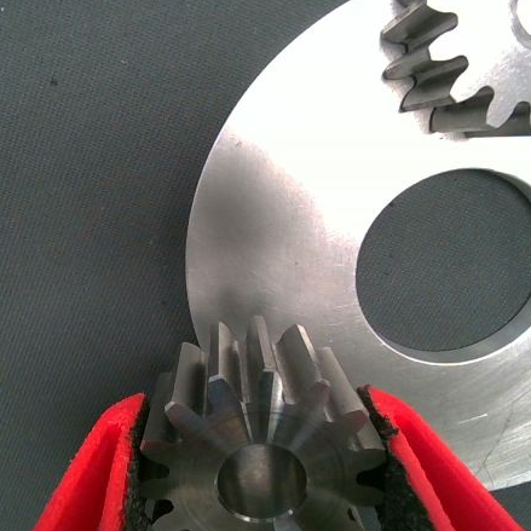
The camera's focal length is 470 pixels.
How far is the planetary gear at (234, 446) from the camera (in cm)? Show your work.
Real span ≈ 4.0 cm
Edges: (142, 446), (382, 446)
Apparent span = 382 - 142 = 240 px
Depth = focal length · real span / apparent span = 470 · 4.0 / 240 = 7.8 cm
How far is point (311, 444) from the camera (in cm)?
7.7
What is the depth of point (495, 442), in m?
0.124
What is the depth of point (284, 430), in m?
0.076
